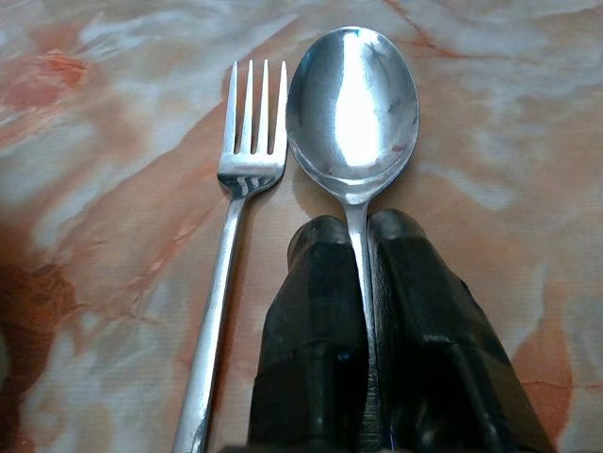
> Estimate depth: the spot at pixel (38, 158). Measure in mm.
148 mm
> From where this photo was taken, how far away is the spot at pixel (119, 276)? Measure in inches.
4.6 in
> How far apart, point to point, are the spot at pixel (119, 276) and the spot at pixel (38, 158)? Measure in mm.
71 mm
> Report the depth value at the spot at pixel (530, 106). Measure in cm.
14.9 cm
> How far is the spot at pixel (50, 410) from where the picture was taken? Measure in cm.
9.7 cm
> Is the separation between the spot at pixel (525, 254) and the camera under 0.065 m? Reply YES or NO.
NO
